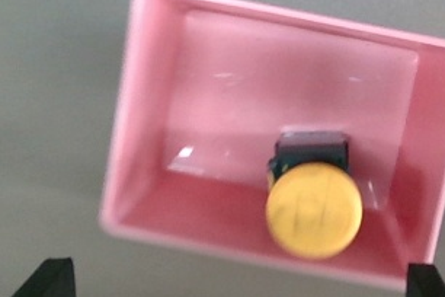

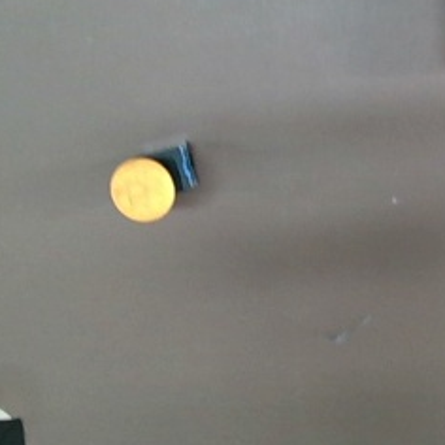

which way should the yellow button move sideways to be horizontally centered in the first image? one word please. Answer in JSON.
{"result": "left"}
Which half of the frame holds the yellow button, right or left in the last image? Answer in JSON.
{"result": "left"}
